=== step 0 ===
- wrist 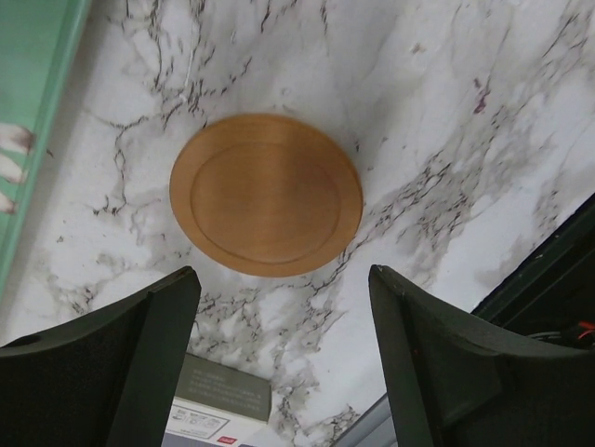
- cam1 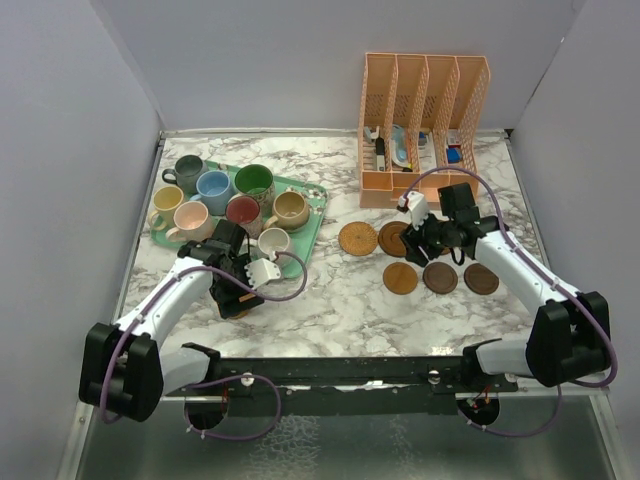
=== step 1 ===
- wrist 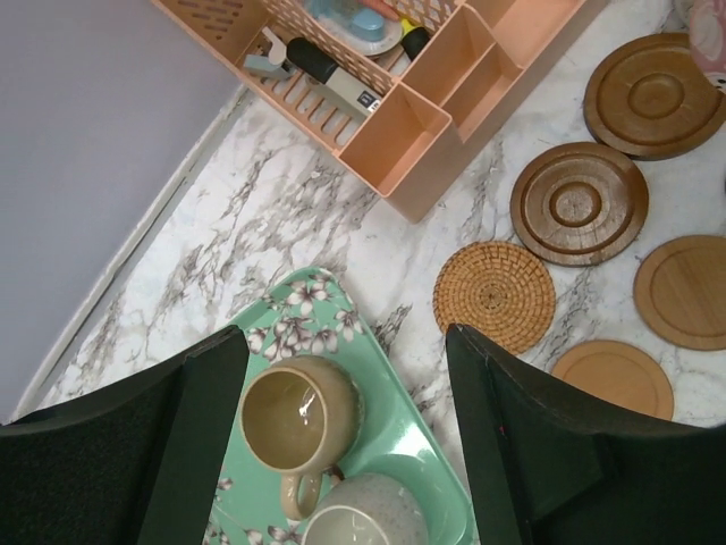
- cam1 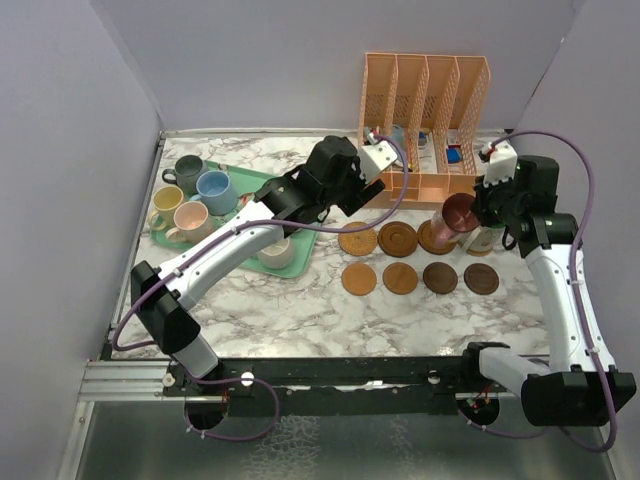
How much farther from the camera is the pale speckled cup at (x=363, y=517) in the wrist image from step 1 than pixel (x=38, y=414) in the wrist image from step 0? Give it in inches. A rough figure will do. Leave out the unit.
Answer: 11
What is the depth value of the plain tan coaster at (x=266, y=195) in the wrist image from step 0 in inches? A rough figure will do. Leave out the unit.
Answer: 7
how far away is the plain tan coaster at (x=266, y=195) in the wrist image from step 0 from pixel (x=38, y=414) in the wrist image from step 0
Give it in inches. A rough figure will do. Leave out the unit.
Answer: 5
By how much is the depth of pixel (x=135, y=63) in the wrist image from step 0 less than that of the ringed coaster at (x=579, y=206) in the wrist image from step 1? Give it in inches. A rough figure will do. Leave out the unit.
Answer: 10
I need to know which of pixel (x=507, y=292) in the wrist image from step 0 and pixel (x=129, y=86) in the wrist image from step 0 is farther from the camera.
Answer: pixel (x=507, y=292) in the wrist image from step 0
